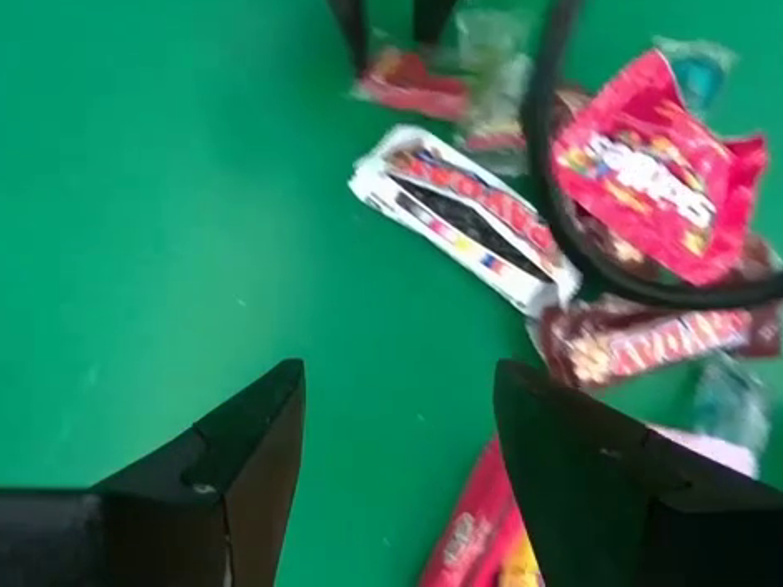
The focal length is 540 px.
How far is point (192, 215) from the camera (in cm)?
23.2
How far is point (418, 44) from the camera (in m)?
0.248
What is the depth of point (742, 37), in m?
0.255
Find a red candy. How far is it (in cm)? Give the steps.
Pixel: (664, 180)
Edge pixels: (588, 103), (745, 232)
Apparent size = √((745 - 588)² + (232 - 103)²) = 203 px
Real size ≈ 8.0 cm
Depth = focal length × real size / apparent size = 540 × 8.0 / 203 = 21.3 cm
